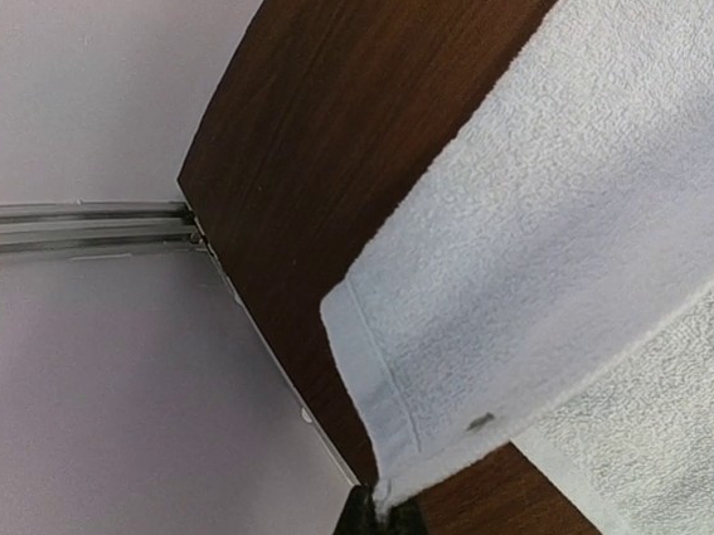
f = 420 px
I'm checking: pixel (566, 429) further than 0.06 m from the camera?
yes
